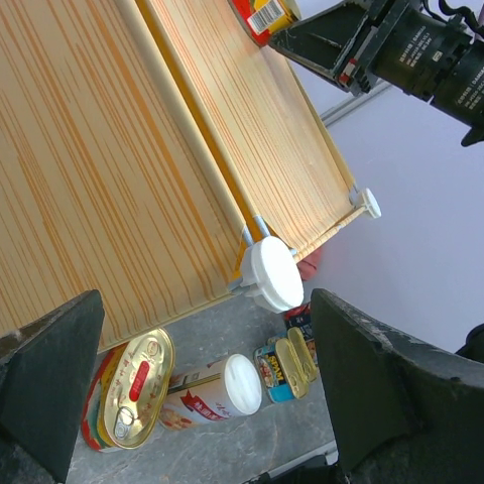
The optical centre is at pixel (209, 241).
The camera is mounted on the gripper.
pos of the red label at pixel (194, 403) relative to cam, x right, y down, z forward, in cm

(-1.8, 18.4, 44.4)

